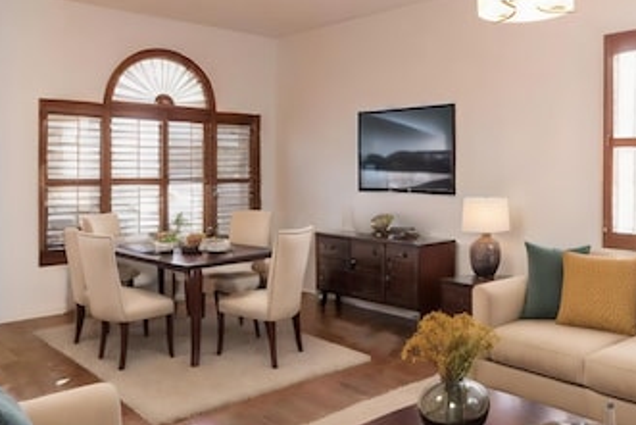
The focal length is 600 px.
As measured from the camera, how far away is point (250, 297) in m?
4.58

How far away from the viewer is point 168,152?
6466 millimetres

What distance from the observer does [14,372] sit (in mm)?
4248

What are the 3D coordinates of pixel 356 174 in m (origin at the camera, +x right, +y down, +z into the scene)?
(0.41, -0.42, 6.28)

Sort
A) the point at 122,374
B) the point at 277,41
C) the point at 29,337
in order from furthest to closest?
the point at 277,41 > the point at 29,337 > the point at 122,374

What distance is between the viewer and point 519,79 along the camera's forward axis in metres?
4.76

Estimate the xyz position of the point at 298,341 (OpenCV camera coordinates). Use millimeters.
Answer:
(-137, 951, 4650)

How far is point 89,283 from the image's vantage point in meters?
4.37

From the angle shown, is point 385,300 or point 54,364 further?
point 385,300

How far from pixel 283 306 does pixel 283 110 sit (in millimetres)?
3423

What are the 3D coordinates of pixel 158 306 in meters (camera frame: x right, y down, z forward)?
(-1.12, 0.65, 4.39)

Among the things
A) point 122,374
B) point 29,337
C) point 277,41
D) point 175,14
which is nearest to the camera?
point 122,374

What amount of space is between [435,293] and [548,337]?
71.0 inches

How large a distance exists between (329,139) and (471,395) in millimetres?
4607

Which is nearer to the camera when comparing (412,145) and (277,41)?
(412,145)

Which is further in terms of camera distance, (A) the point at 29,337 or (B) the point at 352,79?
(B) the point at 352,79

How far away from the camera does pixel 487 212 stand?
182 inches

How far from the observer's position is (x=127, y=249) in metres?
4.98

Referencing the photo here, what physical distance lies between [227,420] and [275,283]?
1.08m

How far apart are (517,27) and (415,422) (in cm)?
340

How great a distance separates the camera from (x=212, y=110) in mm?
6754

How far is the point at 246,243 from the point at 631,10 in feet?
12.4

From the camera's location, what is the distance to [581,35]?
4.33m
